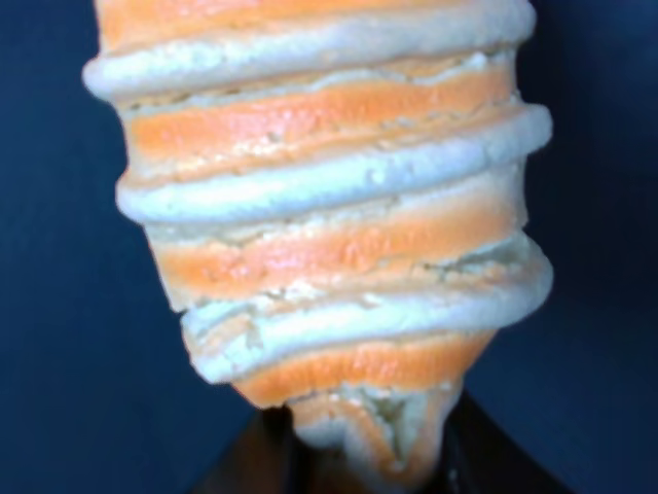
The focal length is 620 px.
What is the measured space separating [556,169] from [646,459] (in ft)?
0.534

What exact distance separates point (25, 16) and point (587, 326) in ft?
0.951

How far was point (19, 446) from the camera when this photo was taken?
306mm

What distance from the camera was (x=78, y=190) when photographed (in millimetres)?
281

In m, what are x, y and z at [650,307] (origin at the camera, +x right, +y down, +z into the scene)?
(0.154, 0.030, 0.302)

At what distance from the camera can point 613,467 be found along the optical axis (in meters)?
0.326

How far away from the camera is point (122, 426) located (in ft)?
1.003

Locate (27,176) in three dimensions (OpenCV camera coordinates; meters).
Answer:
(-0.133, -0.030, 0.279)

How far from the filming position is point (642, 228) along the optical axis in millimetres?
292

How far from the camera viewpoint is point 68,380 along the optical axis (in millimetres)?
300

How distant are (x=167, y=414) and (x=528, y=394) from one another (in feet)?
0.585

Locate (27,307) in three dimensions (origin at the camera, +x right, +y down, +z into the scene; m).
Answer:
(-0.139, 0.029, 0.291)

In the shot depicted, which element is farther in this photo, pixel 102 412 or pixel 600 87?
pixel 102 412

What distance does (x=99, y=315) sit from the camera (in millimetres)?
294

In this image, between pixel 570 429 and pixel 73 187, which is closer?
pixel 73 187

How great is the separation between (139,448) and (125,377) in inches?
1.47

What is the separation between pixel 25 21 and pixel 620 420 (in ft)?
1.102

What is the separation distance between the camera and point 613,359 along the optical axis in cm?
31.1

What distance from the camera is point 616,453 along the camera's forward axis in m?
0.324

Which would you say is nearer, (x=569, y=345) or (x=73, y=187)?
(x=73, y=187)

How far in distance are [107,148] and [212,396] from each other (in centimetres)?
12.6
